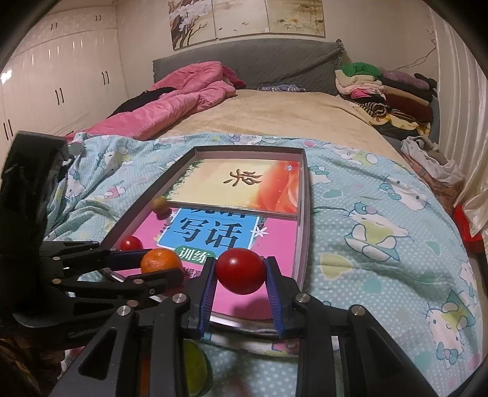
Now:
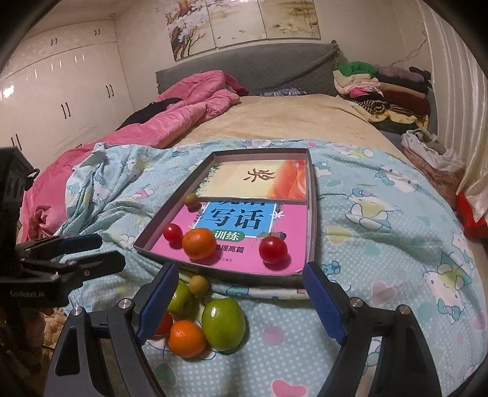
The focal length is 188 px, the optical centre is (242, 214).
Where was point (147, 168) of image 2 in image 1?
[126, 162]
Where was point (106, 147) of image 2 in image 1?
[86, 137]
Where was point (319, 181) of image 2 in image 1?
[315, 190]
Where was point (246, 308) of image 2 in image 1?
[210, 353]
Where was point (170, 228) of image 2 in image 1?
[128, 242]
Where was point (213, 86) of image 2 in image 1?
[210, 77]
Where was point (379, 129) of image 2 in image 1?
[380, 133]
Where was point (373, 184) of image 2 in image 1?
[377, 198]
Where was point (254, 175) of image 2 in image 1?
[236, 177]
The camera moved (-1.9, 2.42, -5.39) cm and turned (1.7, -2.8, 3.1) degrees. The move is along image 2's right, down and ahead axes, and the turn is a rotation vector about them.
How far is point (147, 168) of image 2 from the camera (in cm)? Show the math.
Match in image 1: (126, 162)
Lens distortion: too large to triangulate
Depth by eye ≈ 50.3 cm
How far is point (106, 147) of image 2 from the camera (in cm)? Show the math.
Match in image 1: (86, 137)
Lens distortion: too large to triangulate
Depth by eye ≈ 48.8 cm
